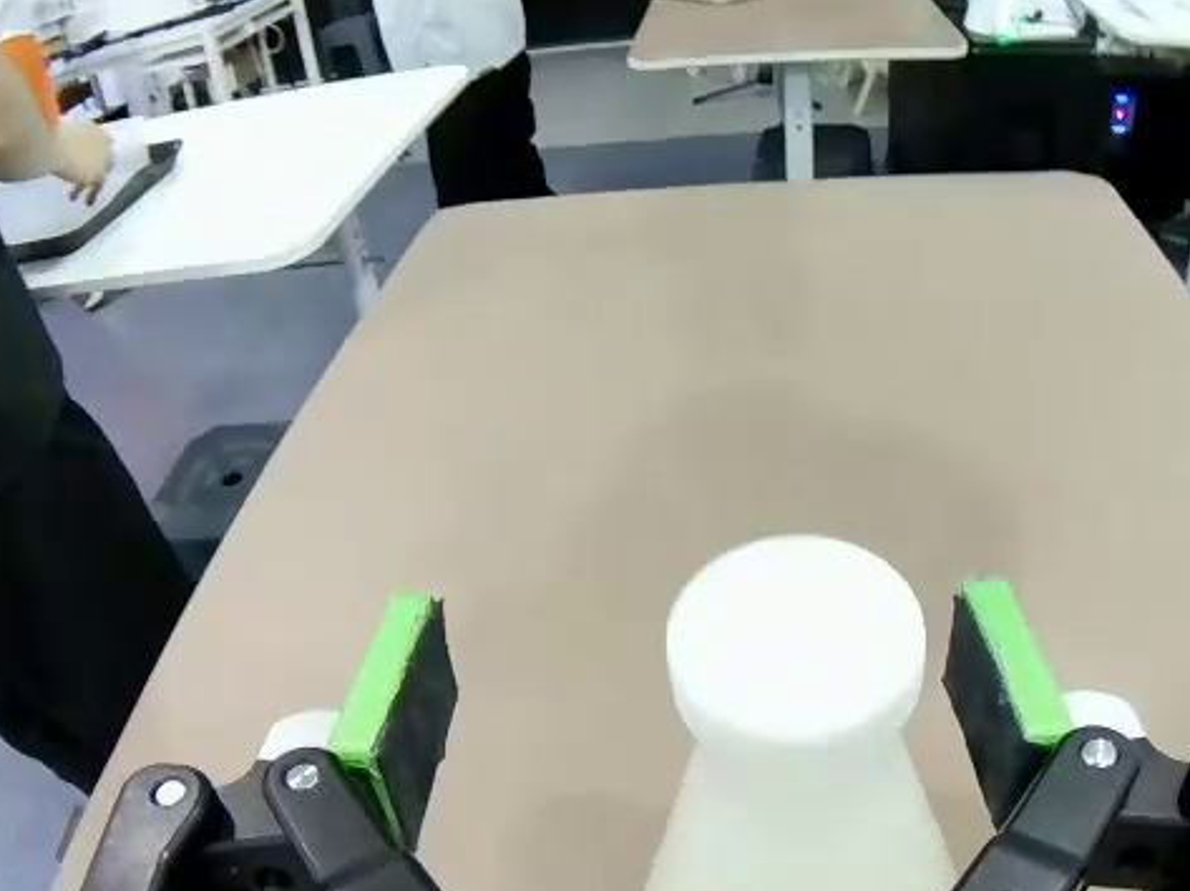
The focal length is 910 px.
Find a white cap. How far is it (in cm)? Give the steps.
Pixel: (798, 630)
Edge pixels: (667, 641), (924, 641)
Apparent span = 924 - 667 = 257 px
True span ~ 5.1 cm
Depth = focal length * true span / apparent span = 910 * 5.1 / 257 = 18.1 cm
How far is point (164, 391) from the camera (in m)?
2.296
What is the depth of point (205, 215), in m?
0.879
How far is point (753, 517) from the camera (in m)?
0.440
